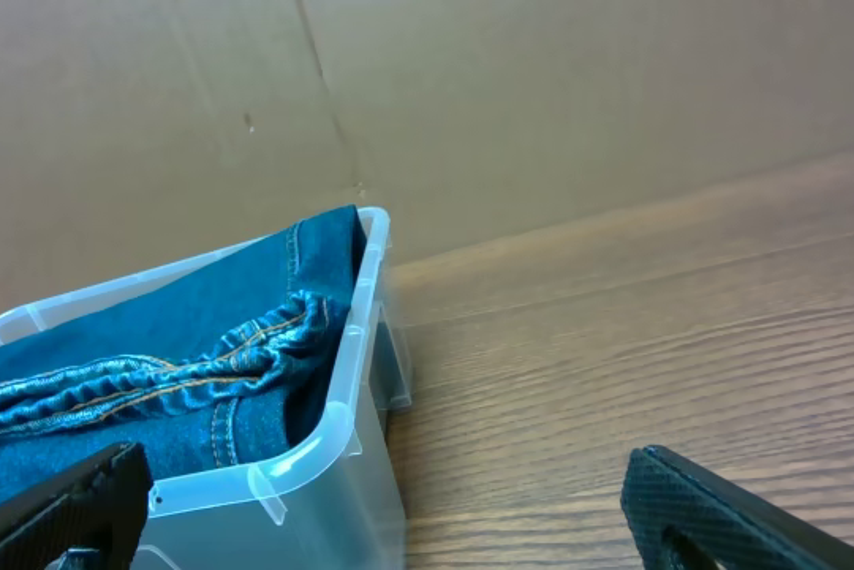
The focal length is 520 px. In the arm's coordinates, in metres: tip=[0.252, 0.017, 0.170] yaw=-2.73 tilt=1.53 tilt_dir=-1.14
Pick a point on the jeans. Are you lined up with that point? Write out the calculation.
Jeans: pixel (124, 398)
Spot straight below the gripper: below the image
Gap right in the image ≈ -0.149 m
Gap up in the image ≈ 0.125 m
Image right, in the arm's axes = (cos(yaw), sin(yaw)) = (cos(-2.73), sin(-2.73)) = (-0.916, -0.400)
Image up, in the arm's axes = (-sin(yaw), cos(yaw)) = (0.400, -0.916)
Move = gap right × image right + gap up × image up = -0.149 × (-0.916, -0.400) + 0.125 × (0.400, -0.916) = (0.186, -0.055) m
Goal = tip + move = (0.252, 0.017) + (0.186, -0.055) = (0.438, -0.038) m
Length of the move = √(0.186² + (-0.055)²) = 0.194 m
Lined up (within 0.02 m)? 0.194 ≥ 0.02, so no
